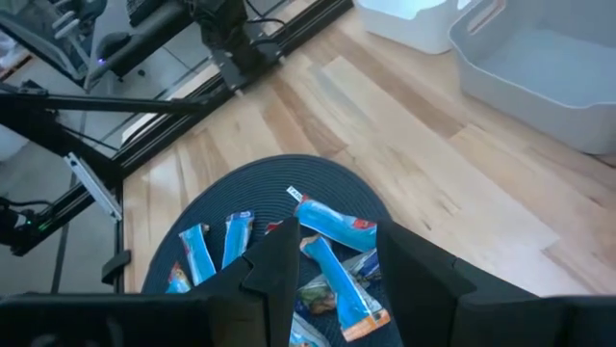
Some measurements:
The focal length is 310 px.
Question: What is the white bin located at (414, 22)'s position relative to the fingertips, in the tool frame? Answer in mm. Use a full sentence.
Answer: The TCP reaches the white bin located at (414, 22) after a tool-frame translation of 132 millimeters to the right, 103 millimeters up and 373 millimeters forward.

